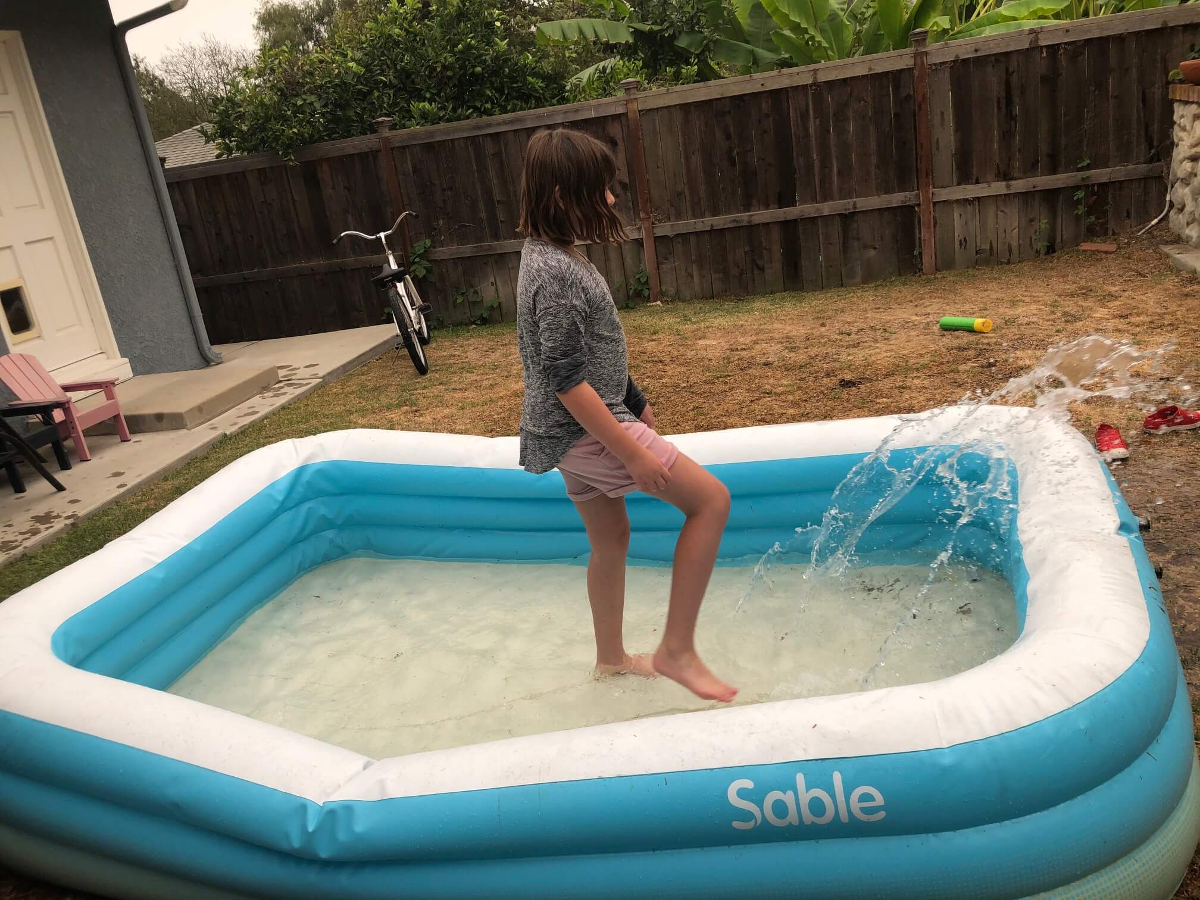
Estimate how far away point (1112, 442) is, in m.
4.00
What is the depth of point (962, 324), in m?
6.31
